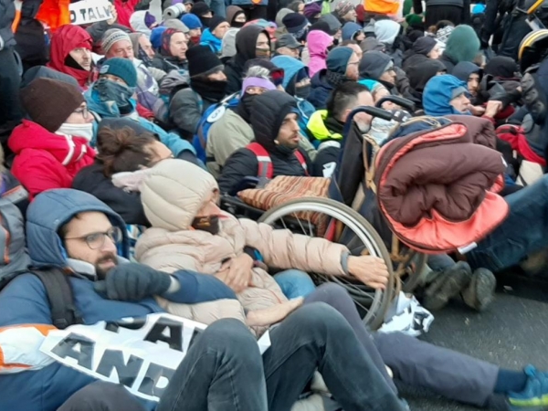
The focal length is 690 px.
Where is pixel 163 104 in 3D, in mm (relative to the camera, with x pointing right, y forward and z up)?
(-849, 5250, 772)

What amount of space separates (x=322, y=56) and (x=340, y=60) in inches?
57.0

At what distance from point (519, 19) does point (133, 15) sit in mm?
4147

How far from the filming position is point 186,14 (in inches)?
308

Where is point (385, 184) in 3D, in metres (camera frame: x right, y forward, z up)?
(0.45, 2.75, 0.08)

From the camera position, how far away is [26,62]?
14.1 ft

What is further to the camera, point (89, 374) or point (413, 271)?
point (413, 271)

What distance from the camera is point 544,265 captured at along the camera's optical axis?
3.61m

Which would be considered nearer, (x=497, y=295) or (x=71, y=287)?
(x=71, y=287)

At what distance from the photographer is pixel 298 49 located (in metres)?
7.10

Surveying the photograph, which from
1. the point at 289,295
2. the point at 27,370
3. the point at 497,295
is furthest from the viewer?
the point at 497,295

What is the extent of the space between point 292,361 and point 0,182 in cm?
136

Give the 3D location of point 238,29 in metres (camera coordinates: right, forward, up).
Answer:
(-0.35, 6.80, 1.74)

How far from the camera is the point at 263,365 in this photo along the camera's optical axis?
2138 mm

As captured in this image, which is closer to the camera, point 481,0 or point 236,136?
point 236,136

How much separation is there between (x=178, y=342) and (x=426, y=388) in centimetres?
104

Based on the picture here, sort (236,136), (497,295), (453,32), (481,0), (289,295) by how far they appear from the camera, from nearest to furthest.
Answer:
1. (289,295)
2. (497,295)
3. (236,136)
4. (453,32)
5. (481,0)

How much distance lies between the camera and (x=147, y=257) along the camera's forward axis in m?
2.64

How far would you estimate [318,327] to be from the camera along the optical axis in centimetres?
212

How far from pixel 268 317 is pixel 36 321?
0.83m

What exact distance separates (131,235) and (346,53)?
338 cm

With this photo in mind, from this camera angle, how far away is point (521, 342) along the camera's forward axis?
3073mm

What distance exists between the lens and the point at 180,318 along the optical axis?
87.0 inches
